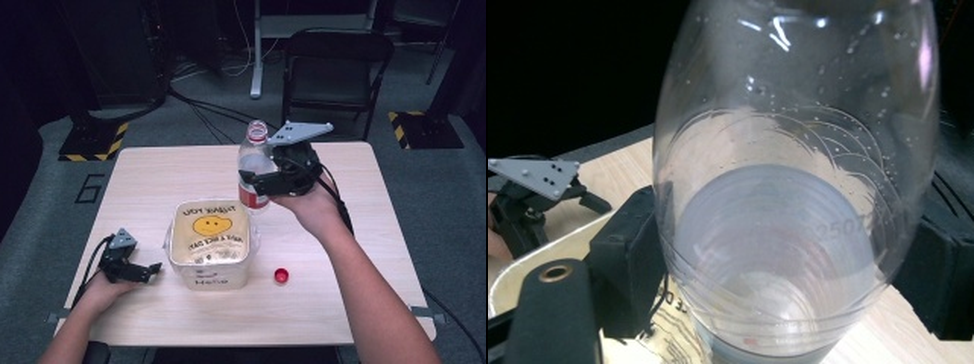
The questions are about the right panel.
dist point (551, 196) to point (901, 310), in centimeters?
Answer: about 42.1 cm
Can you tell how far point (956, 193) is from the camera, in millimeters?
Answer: about 1383 mm
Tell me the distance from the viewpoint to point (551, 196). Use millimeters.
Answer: about 353 mm
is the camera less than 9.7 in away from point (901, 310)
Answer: no
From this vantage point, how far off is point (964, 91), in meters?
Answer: about 1.590 m
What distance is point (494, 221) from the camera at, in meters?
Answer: about 0.372 m
